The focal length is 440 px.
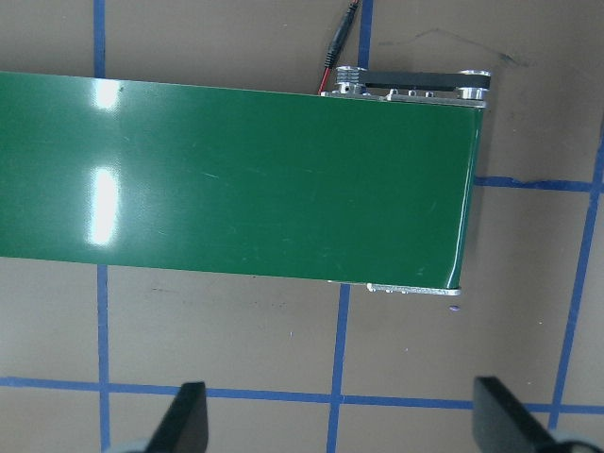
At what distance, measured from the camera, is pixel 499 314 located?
0.45 metres

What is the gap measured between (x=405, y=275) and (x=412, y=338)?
11.7 centimetres

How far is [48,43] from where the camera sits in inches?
15.61

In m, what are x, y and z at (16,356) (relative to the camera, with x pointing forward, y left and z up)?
(0.451, 0.301, -0.136)

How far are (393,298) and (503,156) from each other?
0.17 meters

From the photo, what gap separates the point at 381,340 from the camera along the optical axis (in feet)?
1.48

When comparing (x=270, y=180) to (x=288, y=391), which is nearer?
(x=270, y=180)

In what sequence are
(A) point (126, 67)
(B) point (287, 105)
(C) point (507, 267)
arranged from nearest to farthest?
(B) point (287, 105) → (A) point (126, 67) → (C) point (507, 267)

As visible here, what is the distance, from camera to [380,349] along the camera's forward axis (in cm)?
45.4

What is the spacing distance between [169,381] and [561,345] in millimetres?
412

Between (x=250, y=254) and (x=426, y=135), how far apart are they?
0.17m

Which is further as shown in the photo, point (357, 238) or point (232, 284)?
point (232, 284)

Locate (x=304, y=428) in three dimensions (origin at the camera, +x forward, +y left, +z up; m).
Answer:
(0.469, 0.002, -0.219)

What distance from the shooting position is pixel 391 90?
0.35 meters

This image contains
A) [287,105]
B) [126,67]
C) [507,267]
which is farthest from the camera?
[507,267]

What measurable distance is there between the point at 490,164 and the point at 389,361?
0.22 m

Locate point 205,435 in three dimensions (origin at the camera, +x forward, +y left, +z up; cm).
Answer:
(14.4, 3.3, -6.9)

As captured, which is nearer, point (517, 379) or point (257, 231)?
point (257, 231)

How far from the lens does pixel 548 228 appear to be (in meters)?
0.43

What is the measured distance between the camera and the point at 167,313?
0.44 meters

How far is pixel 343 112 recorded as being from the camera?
0.34 metres

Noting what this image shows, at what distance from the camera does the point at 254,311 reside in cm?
44.5

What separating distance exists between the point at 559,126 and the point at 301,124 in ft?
0.84
